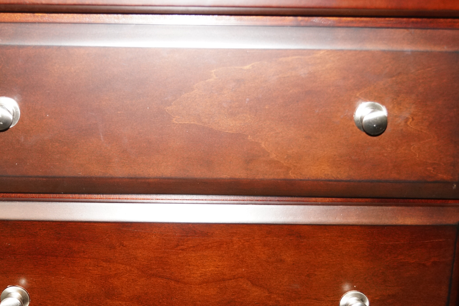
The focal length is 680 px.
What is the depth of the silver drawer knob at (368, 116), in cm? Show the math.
Endpoints: (353, 118), (387, 118)
True span ≈ 4.0 cm
Span in the image = 387 - 353 = 34 px
Distance = focal length × true span / span in the image = 680 × 4.0 / 34 = 80.0 cm
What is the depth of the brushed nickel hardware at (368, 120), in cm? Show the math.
Endpoints: (353, 117), (387, 117)
True span ≈ 4.0 cm
Span in the image = 387 - 353 = 34 px
Distance = focal length × true span / span in the image = 680 × 4.0 / 34 = 80.0 cm
